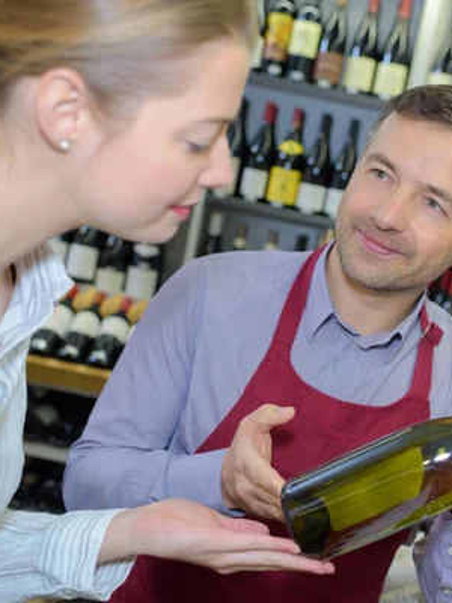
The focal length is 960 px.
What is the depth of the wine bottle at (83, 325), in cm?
317.4
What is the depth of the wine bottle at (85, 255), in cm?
357.0
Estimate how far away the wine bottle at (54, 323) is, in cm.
316.8
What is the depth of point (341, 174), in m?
3.826
